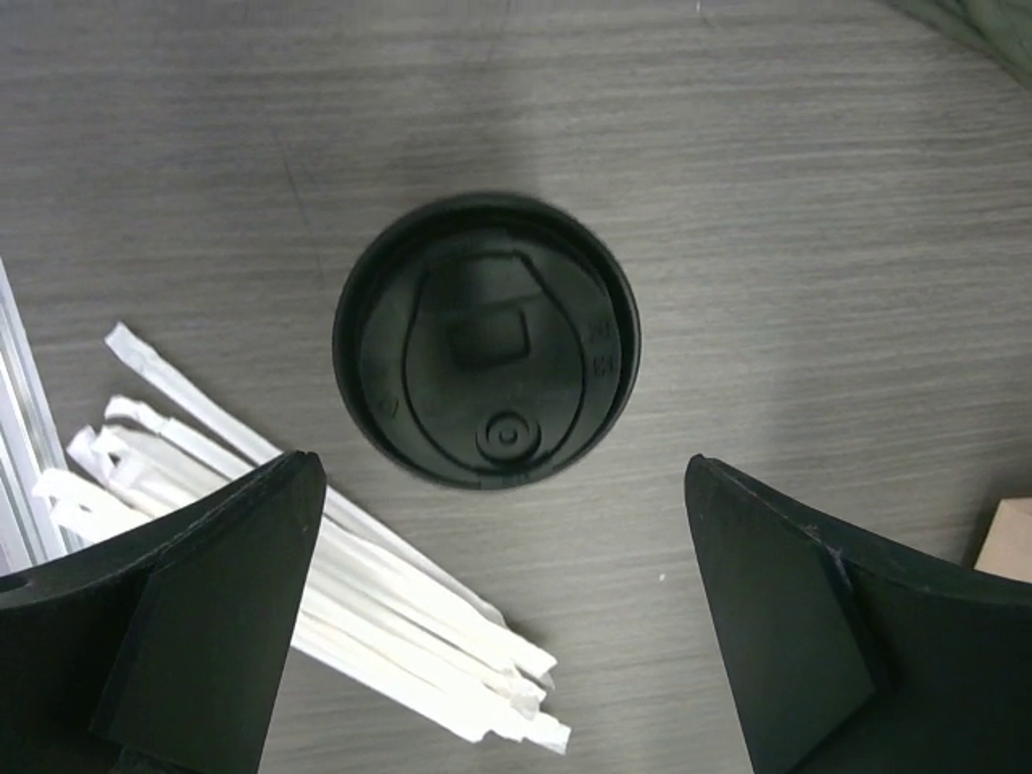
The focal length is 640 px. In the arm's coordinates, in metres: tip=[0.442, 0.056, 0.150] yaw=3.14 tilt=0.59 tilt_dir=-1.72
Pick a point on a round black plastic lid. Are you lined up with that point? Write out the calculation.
Round black plastic lid: pixel (489, 339)
Where the gripper would land: (493, 426)
Error right in the picture ≈ -0.001 m
Error up in the picture ≈ 0.025 m
Picture right, in the arm's axes = (cos(yaw), sin(yaw)) = (cos(3.14), sin(3.14)) = (-1.000, 0.002)
Picture up, in the arm's axes = (-sin(yaw), cos(yaw)) = (-0.002, -1.000)
Move = error right * picture right + error up * picture up = -0.001 * (-1.000, 0.002) + 0.025 * (-0.002, -1.000) = (0.001, -0.025) m
Target = tip + move = (0.442, 0.056) + (0.001, -0.025) = (0.443, 0.031) m
Length of the move = sqrt(0.001^2 + (-0.025)^2) = 0.025 m
Lined up (within 0.02 m)? 0.025 >= 0.02, so no
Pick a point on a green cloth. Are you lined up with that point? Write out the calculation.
Green cloth: pixel (994, 28)
Where the gripper would land: (493, 426)
Error right in the picture ≈ 0.199 m
Error up in the picture ≈ 0.124 m
Picture right, in the arm's axes = (cos(yaw), sin(yaw)) = (cos(3.14), sin(3.14)) = (-1.000, 0.002)
Picture up, in the arm's axes = (-sin(yaw), cos(yaw)) = (-0.002, -1.000)
Move = error right * picture right + error up * picture up = 0.199 * (-1.000, 0.002) + 0.124 * (-0.002, -1.000) = (-0.199, -0.124) m
Target = tip + move = (0.442, 0.056) + (-0.199, -0.124) = (0.243, -0.068) m
Length of the move = sqrt((-0.199)^2 + (-0.124)^2) = 0.234 m
Lined up (within 0.02 m)? 0.234 >= 0.02, so no
